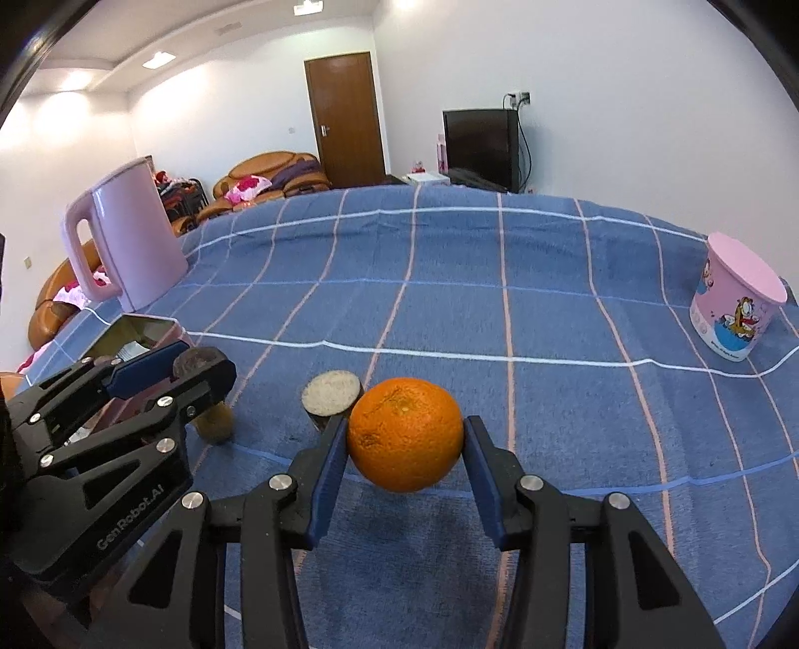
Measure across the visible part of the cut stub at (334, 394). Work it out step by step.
Physical span: about 3.1 cm
Edge pixels: (306, 411), (359, 380)
Span in pixels = sqrt((359 - 306)^2 + (411 - 380)^2) = 61 px
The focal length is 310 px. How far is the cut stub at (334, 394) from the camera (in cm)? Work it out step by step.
Distance from the camera = focal length * physical span / span in pixels = 310 * 3.1 / 61 = 15.8 cm
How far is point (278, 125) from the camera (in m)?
2.94
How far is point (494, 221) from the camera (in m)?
0.27
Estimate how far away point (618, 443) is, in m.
0.13
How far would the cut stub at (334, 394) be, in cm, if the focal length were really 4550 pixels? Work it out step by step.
Distance from the camera = focal length * physical span / span in pixels = 4550 * 3.1 / 61 = 231.2 cm
